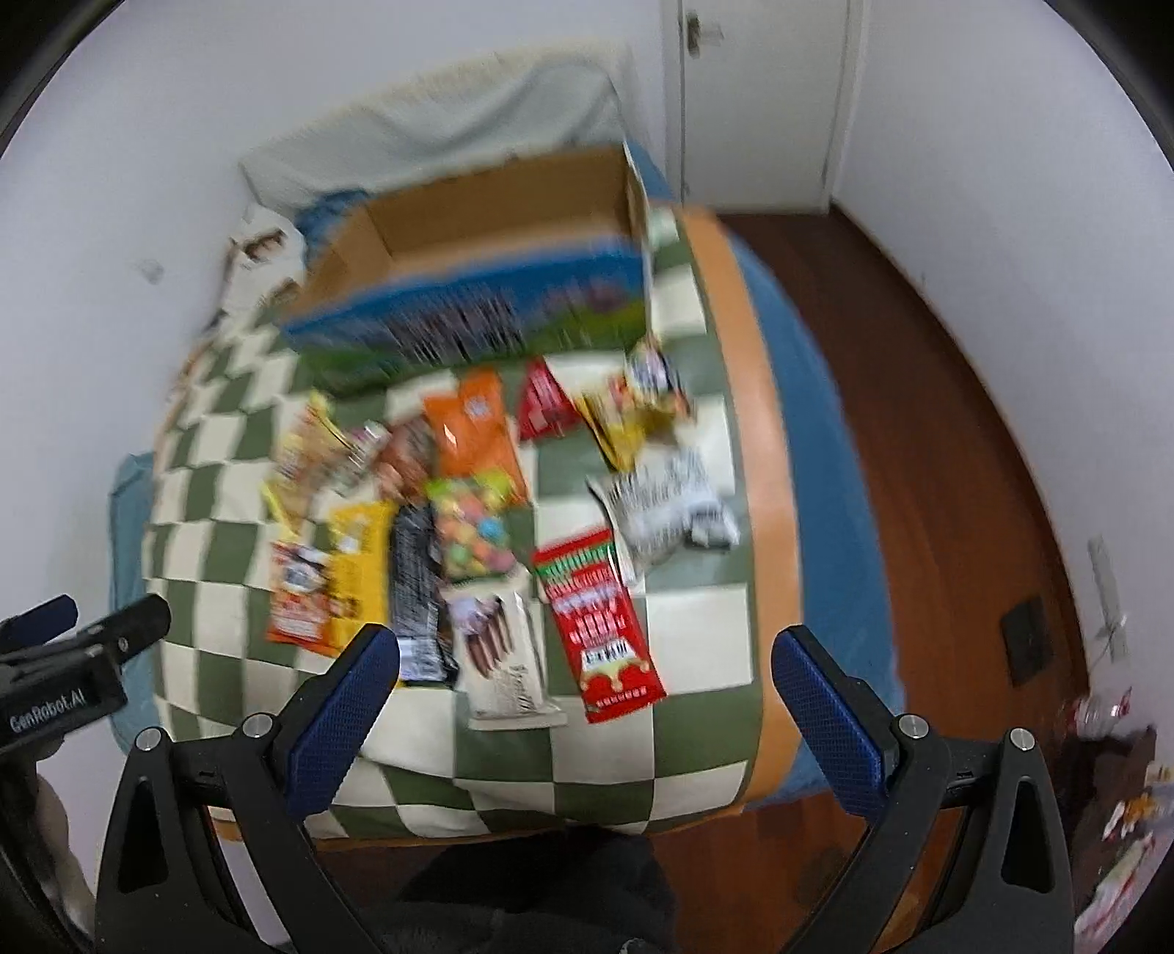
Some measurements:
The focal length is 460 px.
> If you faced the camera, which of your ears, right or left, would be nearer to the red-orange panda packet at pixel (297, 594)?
Right.
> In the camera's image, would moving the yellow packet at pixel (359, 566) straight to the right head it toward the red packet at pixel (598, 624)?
Yes.
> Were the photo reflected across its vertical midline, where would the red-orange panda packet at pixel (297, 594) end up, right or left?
Right.
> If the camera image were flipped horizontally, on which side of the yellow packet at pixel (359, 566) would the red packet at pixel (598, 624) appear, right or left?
Left.
